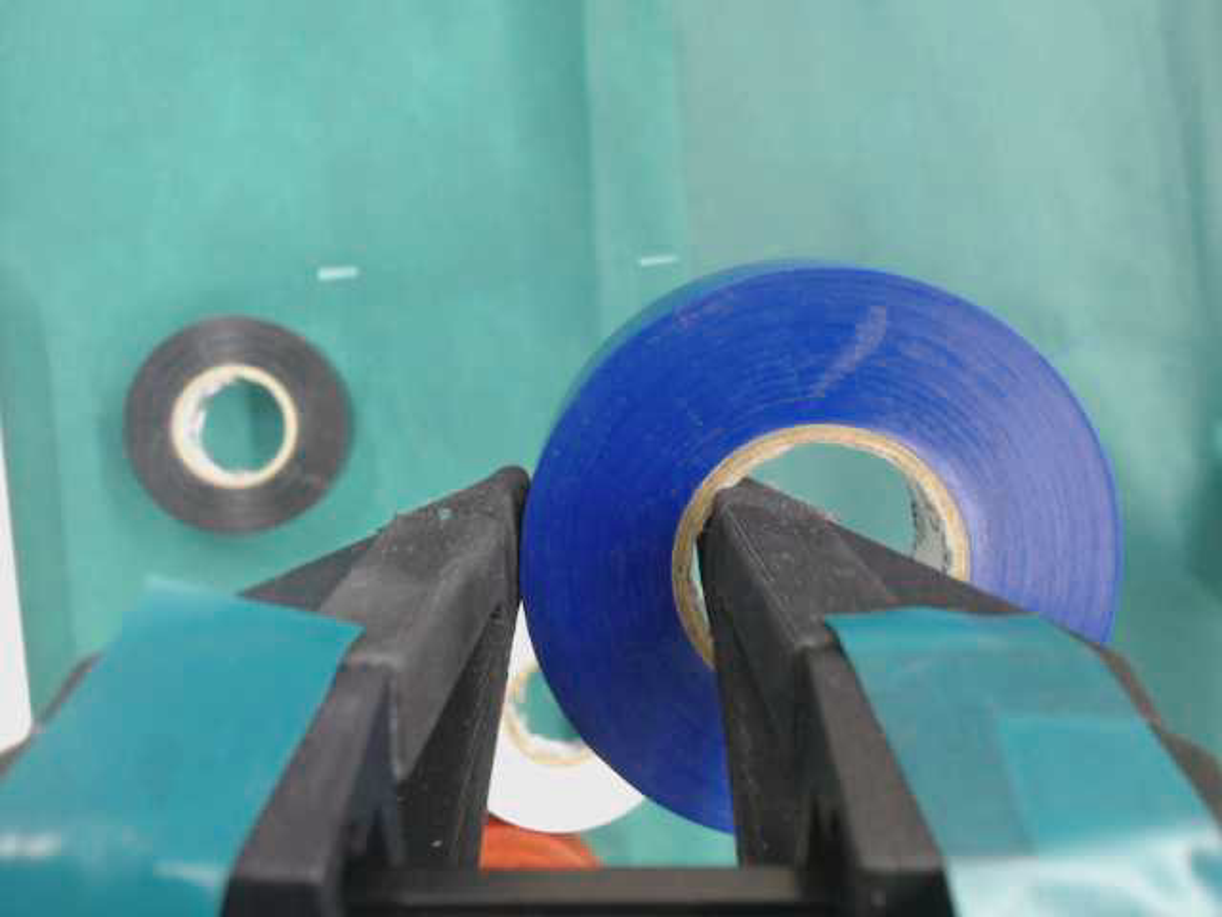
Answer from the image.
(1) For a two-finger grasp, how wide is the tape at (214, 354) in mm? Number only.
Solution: 69
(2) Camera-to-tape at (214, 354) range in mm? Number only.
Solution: 384
